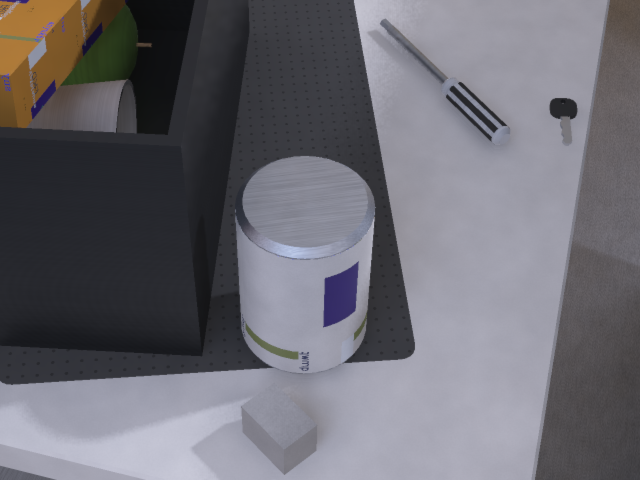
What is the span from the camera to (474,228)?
750 mm

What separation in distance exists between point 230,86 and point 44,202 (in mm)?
208

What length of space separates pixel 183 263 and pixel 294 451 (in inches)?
4.57

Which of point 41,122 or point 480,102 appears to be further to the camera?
point 480,102

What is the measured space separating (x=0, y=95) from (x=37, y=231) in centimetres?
7.4

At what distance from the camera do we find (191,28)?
610 millimetres

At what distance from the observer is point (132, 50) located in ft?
2.60

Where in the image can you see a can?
(304,262)

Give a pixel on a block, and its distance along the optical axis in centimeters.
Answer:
(279, 428), 61.8 centimeters

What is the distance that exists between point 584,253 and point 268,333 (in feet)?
4.50

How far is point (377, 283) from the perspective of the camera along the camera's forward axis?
71.8cm

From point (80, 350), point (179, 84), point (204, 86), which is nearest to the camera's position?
point (179, 84)

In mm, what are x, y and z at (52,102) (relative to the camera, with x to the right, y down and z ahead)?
(-166, -85, 722)

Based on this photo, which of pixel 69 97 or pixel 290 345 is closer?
pixel 290 345

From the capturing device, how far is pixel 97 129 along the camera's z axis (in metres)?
0.71

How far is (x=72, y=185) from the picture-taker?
1.890ft

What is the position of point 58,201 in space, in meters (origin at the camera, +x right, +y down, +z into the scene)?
(-0.131, -0.019, 0.585)

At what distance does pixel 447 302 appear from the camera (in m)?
0.71

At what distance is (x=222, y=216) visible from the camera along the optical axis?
752 mm
